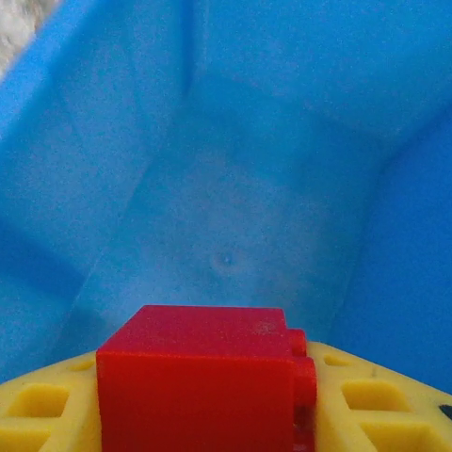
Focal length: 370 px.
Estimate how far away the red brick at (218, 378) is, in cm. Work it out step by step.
Actual span ≈ 4.2 cm
Edge pixels: (97, 378), (315, 378)
Span in the image = 315 − 97 = 218 px
Depth = focal length × actual span / span in the image = 370 × 4.2 / 218 = 7.1 cm
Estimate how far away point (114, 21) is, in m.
0.122
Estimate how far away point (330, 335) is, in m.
0.187
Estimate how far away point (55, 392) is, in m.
0.071
